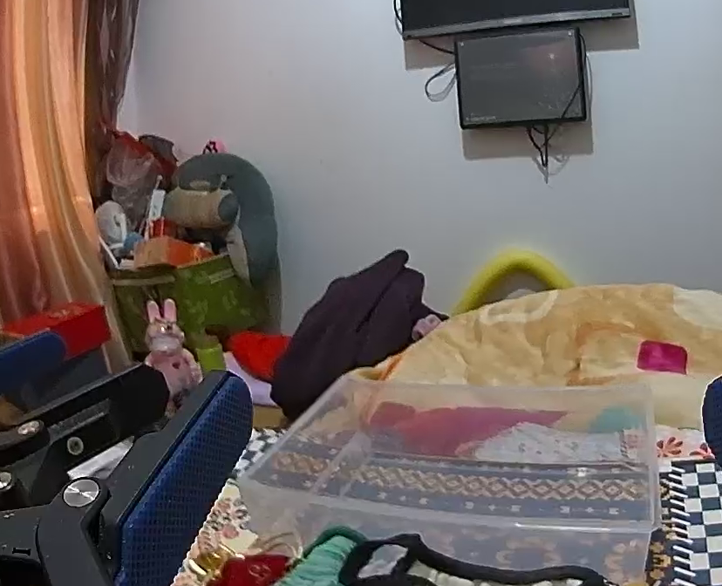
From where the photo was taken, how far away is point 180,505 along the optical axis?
0.091 meters

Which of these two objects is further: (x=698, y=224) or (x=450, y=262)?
(x=450, y=262)

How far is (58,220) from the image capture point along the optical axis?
1765 mm

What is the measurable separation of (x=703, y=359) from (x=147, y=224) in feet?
5.935

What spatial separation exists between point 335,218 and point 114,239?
88.3 centimetres

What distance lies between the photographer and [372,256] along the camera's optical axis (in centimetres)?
192.2

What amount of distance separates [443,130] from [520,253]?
474mm

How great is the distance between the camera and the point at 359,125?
5.933 ft

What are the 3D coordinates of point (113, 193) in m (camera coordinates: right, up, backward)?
(-1.042, 0.374, -2.048)

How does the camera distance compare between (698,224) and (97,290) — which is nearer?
(698,224)

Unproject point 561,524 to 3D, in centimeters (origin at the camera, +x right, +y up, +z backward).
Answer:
(9.7, -12.3, -24.8)

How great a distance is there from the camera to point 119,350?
1852mm

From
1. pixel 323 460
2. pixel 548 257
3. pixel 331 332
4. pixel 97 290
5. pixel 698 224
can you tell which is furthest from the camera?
pixel 97 290

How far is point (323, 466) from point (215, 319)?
1.458 meters

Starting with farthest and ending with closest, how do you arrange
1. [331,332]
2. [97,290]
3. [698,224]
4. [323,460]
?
[97,290]
[698,224]
[331,332]
[323,460]

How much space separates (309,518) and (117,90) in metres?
2.301

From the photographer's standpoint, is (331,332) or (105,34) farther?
(105,34)

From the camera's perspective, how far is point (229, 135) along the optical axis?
6.722ft

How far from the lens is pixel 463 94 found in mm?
1555

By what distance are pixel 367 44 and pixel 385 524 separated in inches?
68.00

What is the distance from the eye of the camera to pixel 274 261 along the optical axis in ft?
6.397

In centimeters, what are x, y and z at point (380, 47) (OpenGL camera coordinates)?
(4.3, 82.6, -170.1)

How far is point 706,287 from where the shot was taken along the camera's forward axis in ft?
4.764
